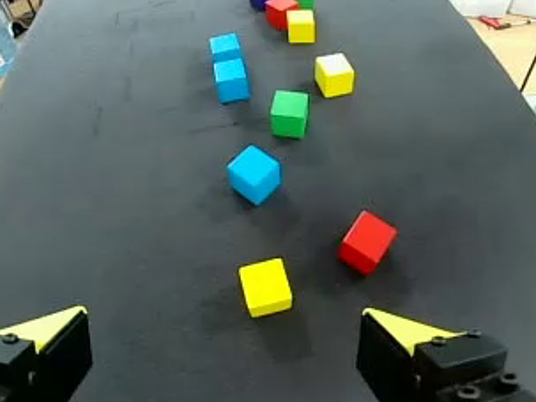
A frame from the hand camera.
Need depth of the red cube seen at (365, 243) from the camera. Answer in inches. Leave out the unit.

9.7

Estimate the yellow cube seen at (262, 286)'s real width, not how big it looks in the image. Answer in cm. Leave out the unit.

3.1

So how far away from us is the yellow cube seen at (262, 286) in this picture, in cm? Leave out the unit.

24.3

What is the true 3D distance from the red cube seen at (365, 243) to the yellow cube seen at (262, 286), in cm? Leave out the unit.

7.8

